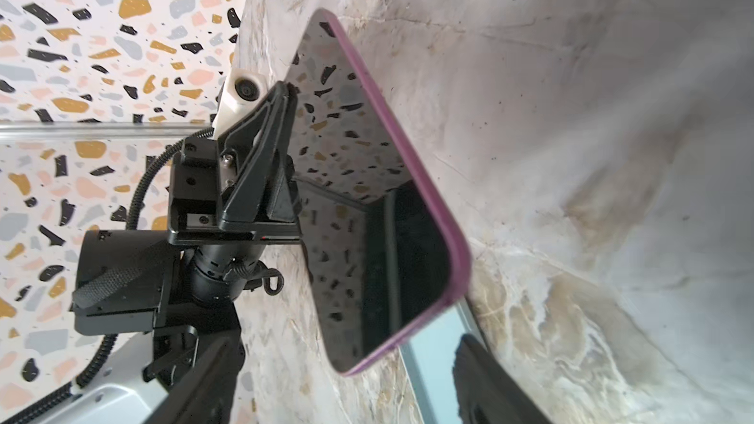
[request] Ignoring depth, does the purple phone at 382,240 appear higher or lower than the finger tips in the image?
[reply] higher
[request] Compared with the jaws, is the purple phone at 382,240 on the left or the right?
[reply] right
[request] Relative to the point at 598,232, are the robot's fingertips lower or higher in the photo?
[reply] lower
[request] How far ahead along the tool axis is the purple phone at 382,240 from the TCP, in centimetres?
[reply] 1.8 centimetres
